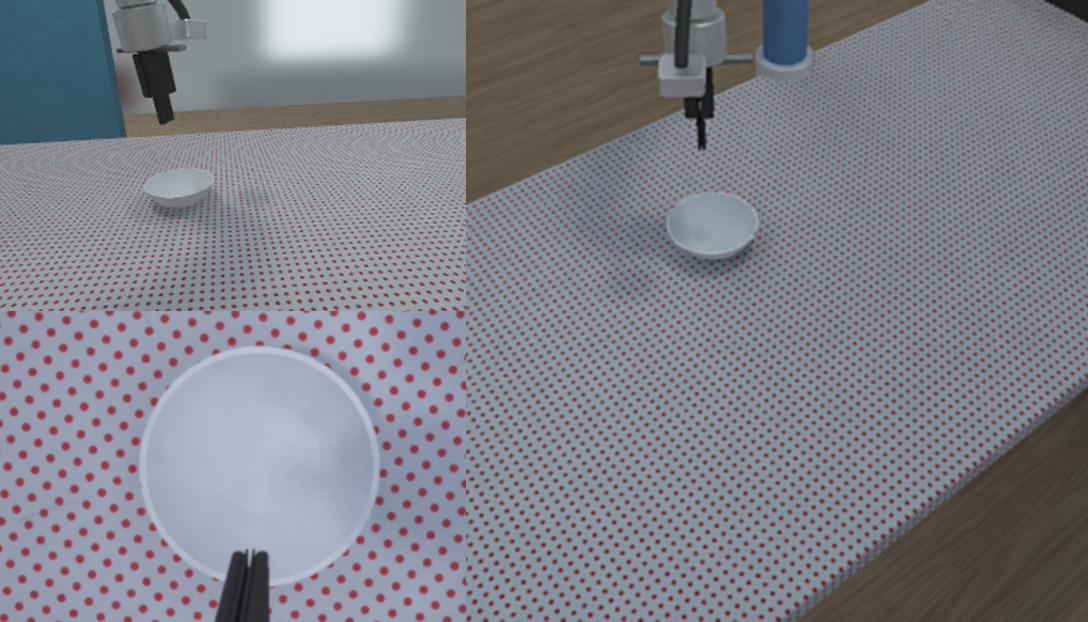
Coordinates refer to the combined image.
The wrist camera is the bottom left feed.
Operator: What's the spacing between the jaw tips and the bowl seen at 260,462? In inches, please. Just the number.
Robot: 5.2
